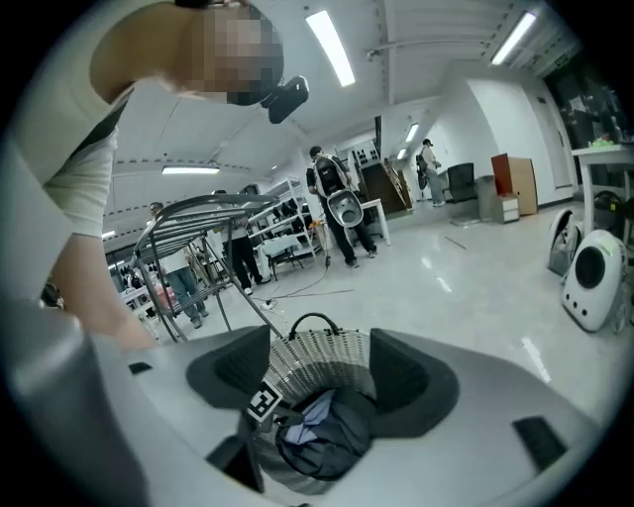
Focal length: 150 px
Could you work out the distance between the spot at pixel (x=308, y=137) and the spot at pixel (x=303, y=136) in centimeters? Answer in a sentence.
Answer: The spot at pixel (x=308, y=137) and the spot at pixel (x=303, y=136) sit about 25 cm from each other.
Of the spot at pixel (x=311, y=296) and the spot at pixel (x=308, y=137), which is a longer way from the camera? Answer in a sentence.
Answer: Of the spot at pixel (x=311, y=296) and the spot at pixel (x=308, y=137), the more distant from the viewpoint is the spot at pixel (x=308, y=137).
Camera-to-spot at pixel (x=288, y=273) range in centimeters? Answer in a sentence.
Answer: The spot at pixel (x=288, y=273) is at a depth of 271 cm.
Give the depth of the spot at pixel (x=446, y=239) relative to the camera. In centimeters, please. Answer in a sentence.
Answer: The spot at pixel (x=446, y=239) is at a depth of 170 cm.
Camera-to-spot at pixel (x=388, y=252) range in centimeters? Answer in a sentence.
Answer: From the viewpoint of this photo, the spot at pixel (x=388, y=252) is 204 cm away.
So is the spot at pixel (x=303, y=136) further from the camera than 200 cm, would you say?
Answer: yep
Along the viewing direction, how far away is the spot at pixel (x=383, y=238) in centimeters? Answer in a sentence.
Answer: The spot at pixel (x=383, y=238) is at a depth of 292 cm.
